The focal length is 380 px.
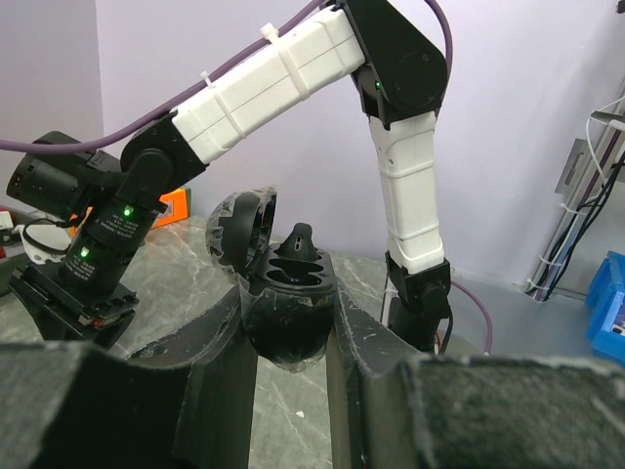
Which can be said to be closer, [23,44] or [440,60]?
[440,60]

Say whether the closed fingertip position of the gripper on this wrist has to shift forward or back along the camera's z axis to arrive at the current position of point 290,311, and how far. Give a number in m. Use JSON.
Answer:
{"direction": "back", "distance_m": 0.051}

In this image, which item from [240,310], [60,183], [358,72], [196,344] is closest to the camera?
[196,344]

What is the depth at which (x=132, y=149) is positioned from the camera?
334mm

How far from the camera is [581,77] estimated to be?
639 mm

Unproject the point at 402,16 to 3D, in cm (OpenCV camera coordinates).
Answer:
(7.8, -18.9, 32.4)

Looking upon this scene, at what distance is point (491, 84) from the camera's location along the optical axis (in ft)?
2.21

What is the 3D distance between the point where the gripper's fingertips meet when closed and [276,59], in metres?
0.26

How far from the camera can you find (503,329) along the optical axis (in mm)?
637

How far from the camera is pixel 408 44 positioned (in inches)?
13.18

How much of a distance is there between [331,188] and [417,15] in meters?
0.35

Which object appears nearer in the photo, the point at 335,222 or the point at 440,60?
the point at 440,60

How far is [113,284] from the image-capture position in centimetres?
38.8

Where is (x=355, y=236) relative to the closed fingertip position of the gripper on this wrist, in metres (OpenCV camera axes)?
(0.104, -0.018, 0.691)

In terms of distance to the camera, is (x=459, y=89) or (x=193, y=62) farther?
(x=193, y=62)

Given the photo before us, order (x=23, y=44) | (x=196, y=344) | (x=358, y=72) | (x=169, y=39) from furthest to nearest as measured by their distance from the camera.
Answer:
(x=169, y=39)
(x=23, y=44)
(x=358, y=72)
(x=196, y=344)

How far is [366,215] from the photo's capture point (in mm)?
817

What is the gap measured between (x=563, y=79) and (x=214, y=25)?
648mm

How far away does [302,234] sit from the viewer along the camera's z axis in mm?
134

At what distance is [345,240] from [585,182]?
1.505 ft

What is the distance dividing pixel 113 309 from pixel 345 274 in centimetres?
43.4

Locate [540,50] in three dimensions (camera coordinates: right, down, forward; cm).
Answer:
(38.7, -31.5, 63.7)

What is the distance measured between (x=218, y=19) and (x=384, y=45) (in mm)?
543

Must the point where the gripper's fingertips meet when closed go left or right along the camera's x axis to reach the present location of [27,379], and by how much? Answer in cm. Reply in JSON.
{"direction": "left", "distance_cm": 1.8}

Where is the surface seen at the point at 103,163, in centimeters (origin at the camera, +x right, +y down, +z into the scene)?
(-19.4, -6.8, 35.4)

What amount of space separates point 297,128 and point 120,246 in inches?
19.69

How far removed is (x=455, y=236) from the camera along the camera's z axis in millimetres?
793
